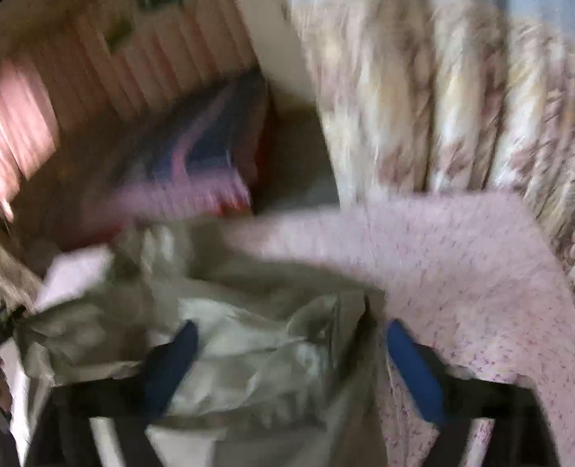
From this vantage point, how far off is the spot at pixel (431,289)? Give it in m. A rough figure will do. 0.2 m
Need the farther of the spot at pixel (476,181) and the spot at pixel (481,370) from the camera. the spot at pixel (476,181)
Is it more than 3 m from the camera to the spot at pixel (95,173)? no
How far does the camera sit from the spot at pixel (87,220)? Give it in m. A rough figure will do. 1.4 m
